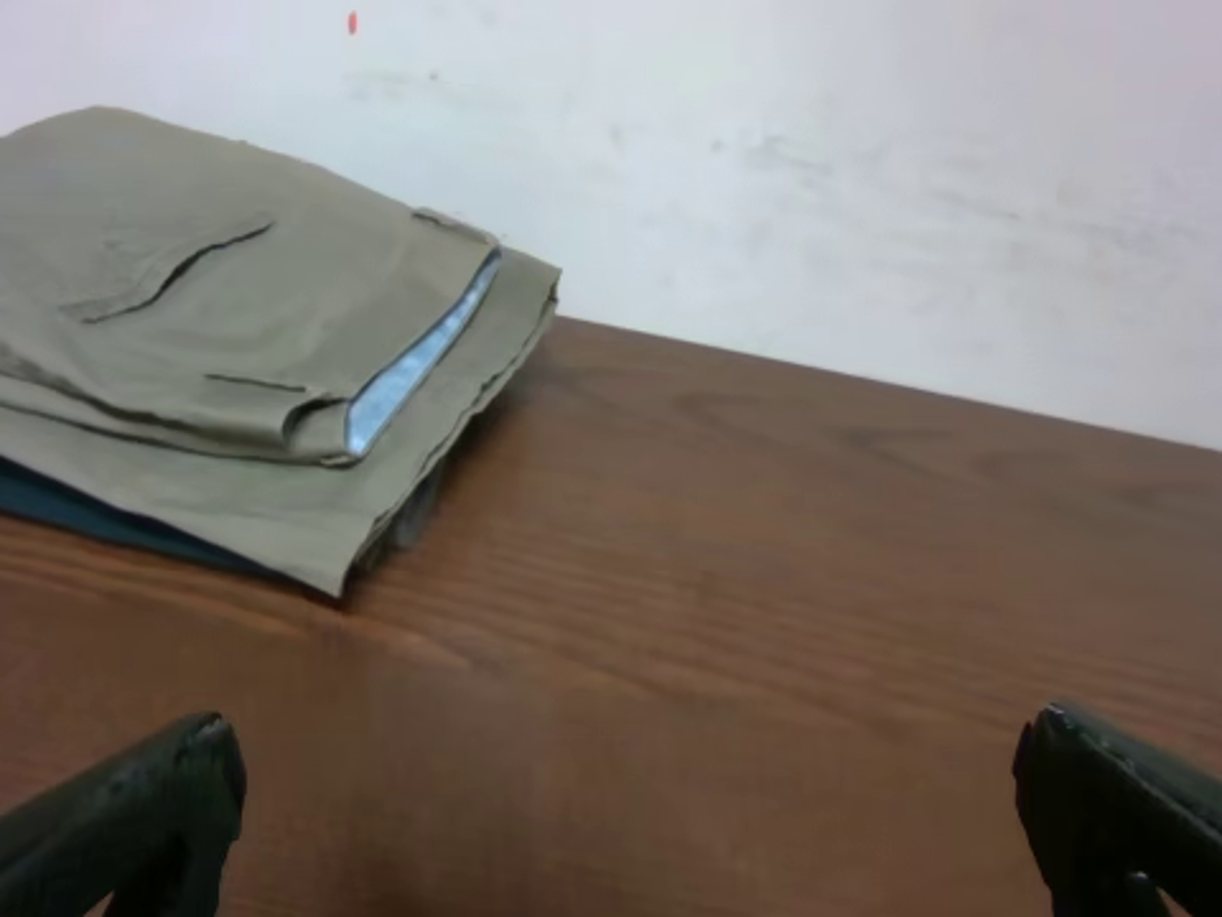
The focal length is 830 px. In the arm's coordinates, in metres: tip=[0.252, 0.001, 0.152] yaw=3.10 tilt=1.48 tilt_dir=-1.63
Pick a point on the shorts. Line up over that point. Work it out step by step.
Shorts: at (146, 304)
Going straight down, the gripper lands: below the image
Error right in the image: about -0.196 m
Error up in the image: about 0.275 m
Image right, in the arm's axes = (cos(yaw), sin(yaw)) = (cos(3.10), sin(3.10)) = (-0.999, 0.042)
Image up, in the arm's axes = (-sin(yaw), cos(yaw)) = (-0.042, -0.999)
Move = error right * image right + error up * image up = -0.196 * (-0.999, 0.042) + 0.275 * (-0.042, -0.999) = (0.184, -0.283) m
Goal = tip + move = (0.252, 0.001) + (0.184, -0.283) = (0.436, -0.282) m
Distance to move = sqrt(0.184^2 + (-0.283)^2) = 0.338 m
Lined up before the move (within 0.02 m)? 0.338 >= 0.02, so no
